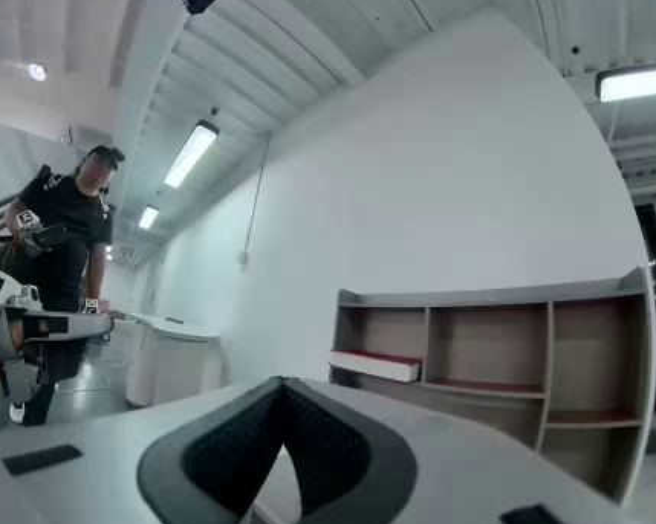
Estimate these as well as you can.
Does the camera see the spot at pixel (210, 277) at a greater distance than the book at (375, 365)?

Yep.

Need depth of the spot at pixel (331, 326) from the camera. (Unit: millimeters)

Approx. 1019 millimeters.

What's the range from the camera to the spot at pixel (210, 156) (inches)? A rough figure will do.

Approx. 96 inches.

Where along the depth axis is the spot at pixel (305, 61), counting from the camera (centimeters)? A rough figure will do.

Approx. 140 centimeters.

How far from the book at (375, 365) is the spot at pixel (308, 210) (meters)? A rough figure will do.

Approx. 1.00 meters.

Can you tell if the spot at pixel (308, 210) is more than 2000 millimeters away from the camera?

Nope.

